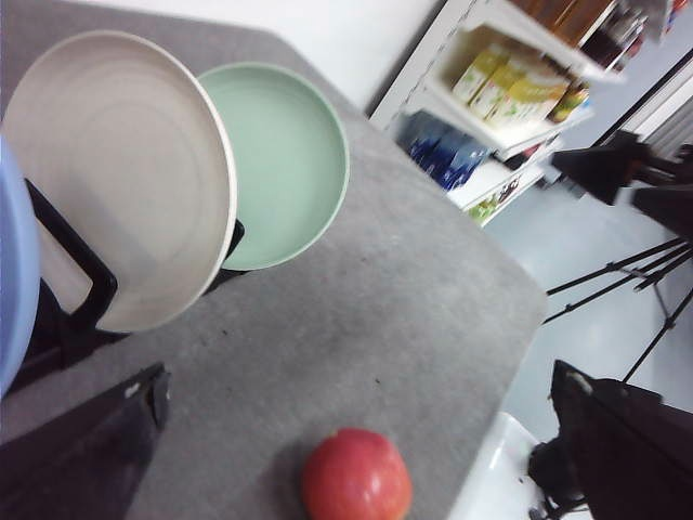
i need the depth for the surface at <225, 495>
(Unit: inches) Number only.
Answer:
14.0
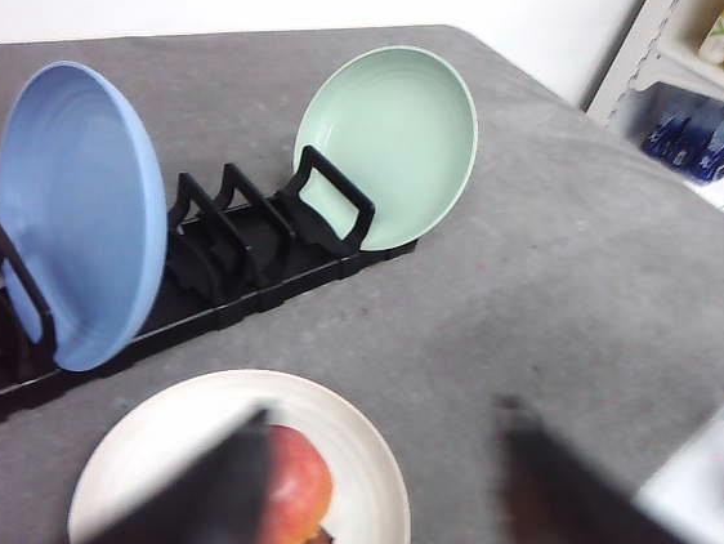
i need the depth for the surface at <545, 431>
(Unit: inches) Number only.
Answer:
19.3
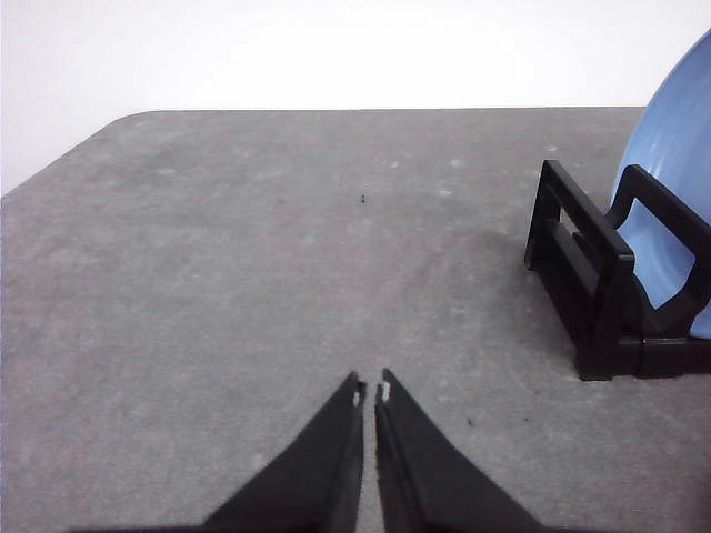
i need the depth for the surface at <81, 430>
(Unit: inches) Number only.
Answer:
10.2
